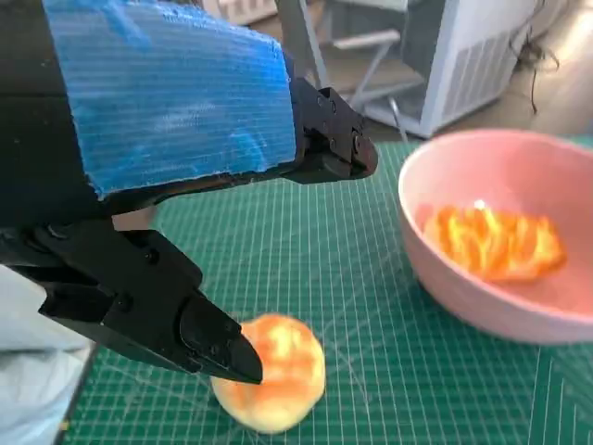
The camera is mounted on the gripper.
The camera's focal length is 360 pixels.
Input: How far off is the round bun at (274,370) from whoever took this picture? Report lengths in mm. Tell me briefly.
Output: Approximately 209 millimeters.
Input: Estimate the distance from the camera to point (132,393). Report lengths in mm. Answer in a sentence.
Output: The depth is 271 millimeters.
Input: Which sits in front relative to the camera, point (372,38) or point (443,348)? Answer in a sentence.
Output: Point (443,348) is closest.
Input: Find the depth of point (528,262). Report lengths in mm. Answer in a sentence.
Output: The depth is 281 millimeters.
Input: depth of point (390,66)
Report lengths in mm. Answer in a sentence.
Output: I'd estimate 1389 millimeters.
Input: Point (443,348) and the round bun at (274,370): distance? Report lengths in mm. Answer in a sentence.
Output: It comes to 152 millimeters.
